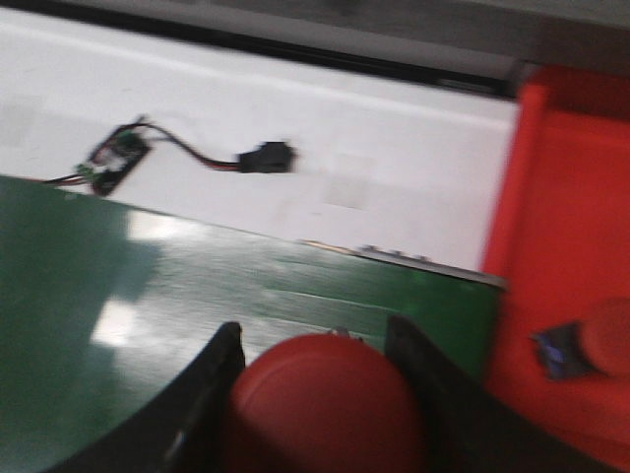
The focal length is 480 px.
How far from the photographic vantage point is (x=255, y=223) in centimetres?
33.6

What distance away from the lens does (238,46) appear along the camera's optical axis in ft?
1.268

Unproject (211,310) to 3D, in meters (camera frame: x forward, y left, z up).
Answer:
(0.253, 0.053, -0.045)

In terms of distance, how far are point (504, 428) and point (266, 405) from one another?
0.039m

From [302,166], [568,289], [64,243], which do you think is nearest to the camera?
[64,243]

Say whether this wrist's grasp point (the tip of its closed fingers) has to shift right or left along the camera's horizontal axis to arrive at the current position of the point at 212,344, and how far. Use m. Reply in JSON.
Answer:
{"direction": "left", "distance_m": 0.023}

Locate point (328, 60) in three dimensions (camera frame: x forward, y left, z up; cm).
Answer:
(37.5, -1.2, 12.7)

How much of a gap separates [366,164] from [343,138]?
2.7 centimetres

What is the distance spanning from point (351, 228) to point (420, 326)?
105mm

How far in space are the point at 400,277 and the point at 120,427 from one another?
0.190 meters

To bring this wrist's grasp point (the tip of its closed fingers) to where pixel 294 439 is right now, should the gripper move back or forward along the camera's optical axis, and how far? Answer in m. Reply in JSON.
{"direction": "back", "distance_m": 0.032}

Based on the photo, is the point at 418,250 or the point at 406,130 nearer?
the point at 418,250

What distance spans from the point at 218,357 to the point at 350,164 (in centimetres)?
26.5

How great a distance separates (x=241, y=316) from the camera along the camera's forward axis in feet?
0.821

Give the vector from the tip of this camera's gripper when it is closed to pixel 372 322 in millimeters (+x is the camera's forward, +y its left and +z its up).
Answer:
(126, -27, -17)

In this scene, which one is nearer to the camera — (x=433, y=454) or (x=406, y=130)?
(x=433, y=454)

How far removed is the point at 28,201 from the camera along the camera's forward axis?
0.925ft

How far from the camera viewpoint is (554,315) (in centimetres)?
29.7

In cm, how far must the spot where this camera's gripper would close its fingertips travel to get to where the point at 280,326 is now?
13.3

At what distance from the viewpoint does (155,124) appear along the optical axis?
368mm

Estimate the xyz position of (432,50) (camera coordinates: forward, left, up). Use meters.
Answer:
(0.334, -0.083, 0.119)

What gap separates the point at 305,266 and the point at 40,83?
288mm

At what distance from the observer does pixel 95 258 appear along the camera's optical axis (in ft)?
0.878

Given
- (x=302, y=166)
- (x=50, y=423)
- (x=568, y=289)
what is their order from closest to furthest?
(x=50, y=423) < (x=568, y=289) < (x=302, y=166)

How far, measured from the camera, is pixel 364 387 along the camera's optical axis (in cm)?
8.7

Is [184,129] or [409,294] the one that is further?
[184,129]

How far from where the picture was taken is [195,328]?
251 mm
